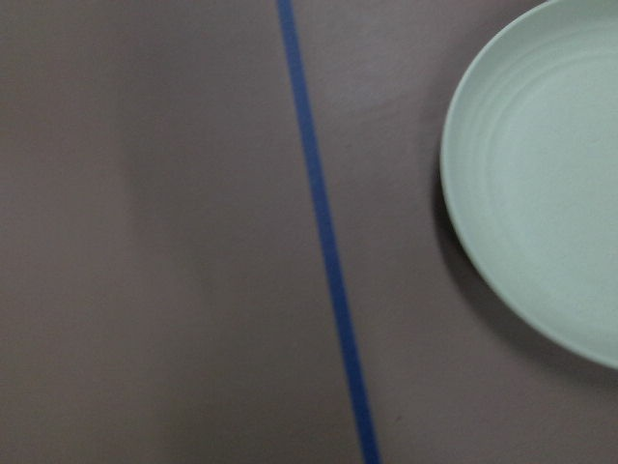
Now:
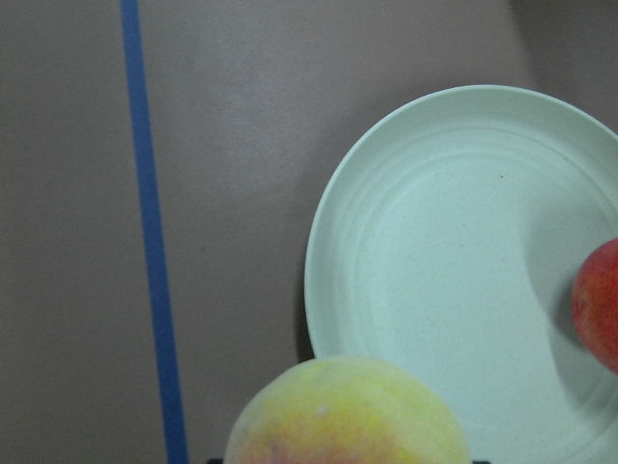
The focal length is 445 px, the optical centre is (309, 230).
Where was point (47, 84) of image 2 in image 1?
[185, 33]
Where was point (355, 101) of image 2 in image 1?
[457, 29]
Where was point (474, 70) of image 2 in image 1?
out of view
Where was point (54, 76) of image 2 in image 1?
[190, 26]
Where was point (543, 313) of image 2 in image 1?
out of view
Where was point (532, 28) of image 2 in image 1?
out of view
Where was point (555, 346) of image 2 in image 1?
out of view
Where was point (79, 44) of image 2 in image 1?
out of view
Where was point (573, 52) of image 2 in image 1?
out of view
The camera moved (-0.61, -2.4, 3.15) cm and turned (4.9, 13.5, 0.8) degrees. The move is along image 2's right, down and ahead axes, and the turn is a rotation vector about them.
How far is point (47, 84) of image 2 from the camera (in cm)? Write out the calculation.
In image 1: (185, 33)
Lens distortion: small
With the camera's turn undone = (185, 33) rotated by (-4.9, -13.5, -0.8) degrees = (66, 63)
Parallax in y = 63 - 84 = -21 px
Pixels from centre = 63 - 230 = -167 px
Depth = (focal length * move down - pixels from centre * move ahead) / parallax = (445 * (-2.4) - (-167) * 3.15) / (-21) = (-1068 - (-526.05)) / (-21) = -541.95 / (-21) = 25.8 cm
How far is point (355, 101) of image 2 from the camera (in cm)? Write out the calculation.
In image 1: (457, 29)
Lens distortion: small
With the camera's turn undone = (457, 29) rotated by (-4.9, -13.5, -0.8) degrees = (342, 80)
Parallax in y = 80 - 101 = -21 px
Pixels from centre = 80 - 230 = -150 px
Depth = (focal length * move down - pixels from centre * move ahead) / parallax = (445 * (-2.4) - (-150) * 3.15) / (-21) = (-1068 - (-472.5)) / (-21) = -595.5 / (-21) = 28.4 cm
